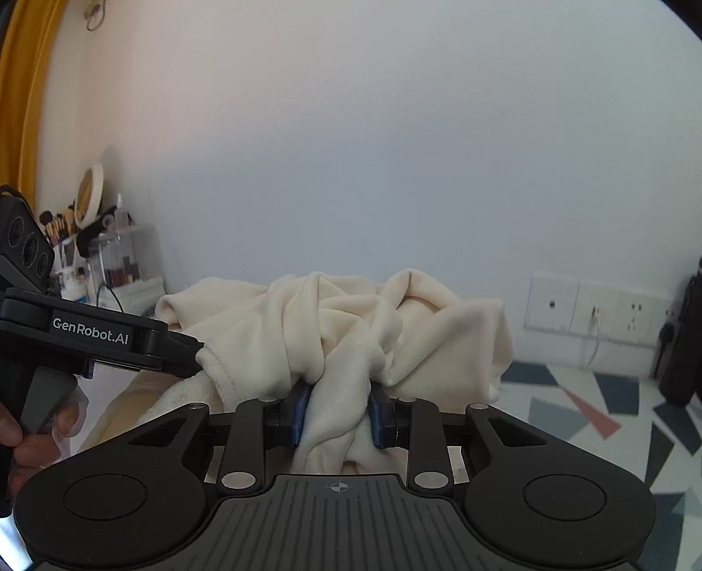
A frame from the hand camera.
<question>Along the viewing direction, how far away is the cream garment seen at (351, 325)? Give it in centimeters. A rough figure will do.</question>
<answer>12</answer>
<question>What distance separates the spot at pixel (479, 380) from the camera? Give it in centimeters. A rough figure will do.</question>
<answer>11</answer>
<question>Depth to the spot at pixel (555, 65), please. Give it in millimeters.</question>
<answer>293</answer>
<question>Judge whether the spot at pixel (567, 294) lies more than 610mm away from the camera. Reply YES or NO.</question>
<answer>NO.</answer>
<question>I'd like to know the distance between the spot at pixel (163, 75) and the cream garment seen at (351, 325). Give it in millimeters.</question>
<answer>848</answer>
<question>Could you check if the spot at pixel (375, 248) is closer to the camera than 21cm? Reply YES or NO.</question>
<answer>NO.</answer>
